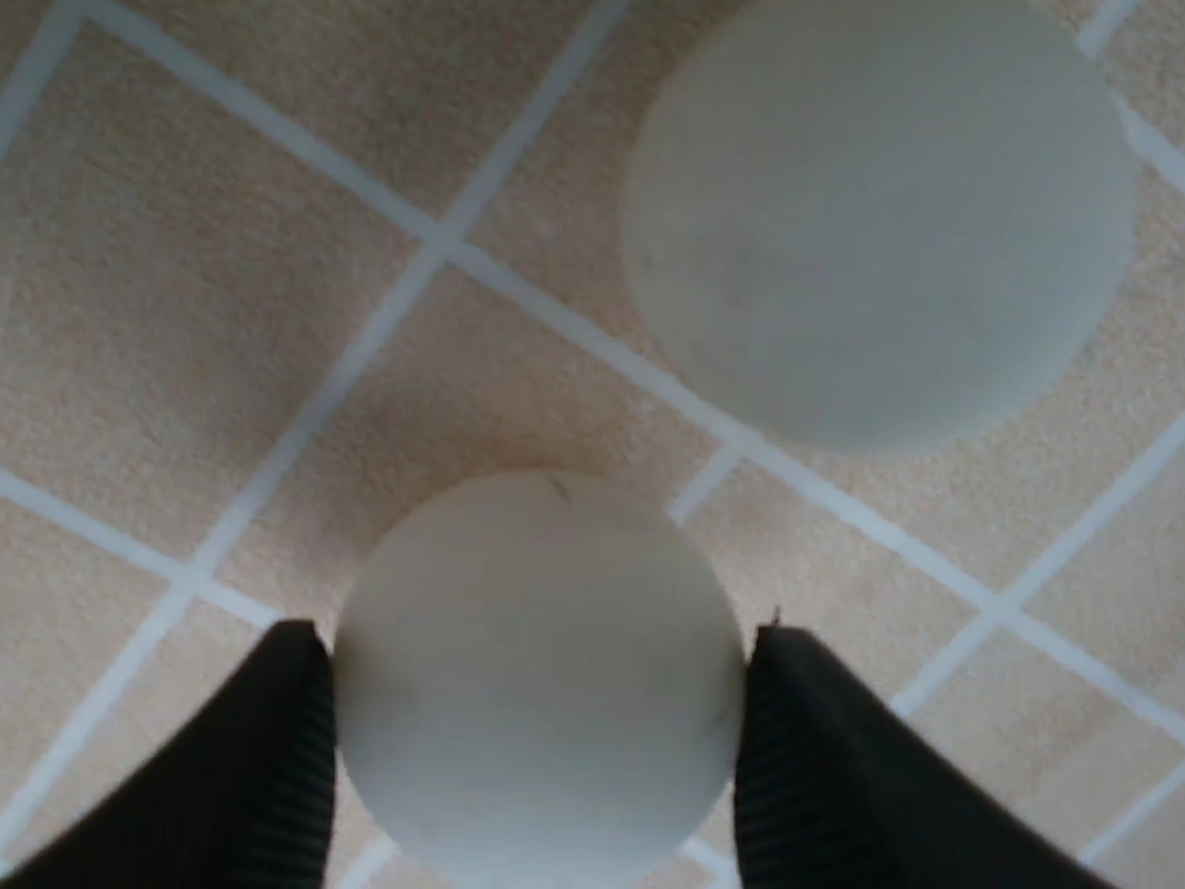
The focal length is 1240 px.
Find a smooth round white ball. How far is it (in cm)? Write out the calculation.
Pixel: (539, 644)
Edges: (335, 679), (742, 679)
Size in the image = 742 - 335 = 407 px
True size: about 3.6 cm
Depth = focal length * true size / size in the image = 1240 * 3.6 / 407 = 11.0 cm
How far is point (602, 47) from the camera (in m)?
0.11
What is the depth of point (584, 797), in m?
0.10
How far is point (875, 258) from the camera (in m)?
0.09
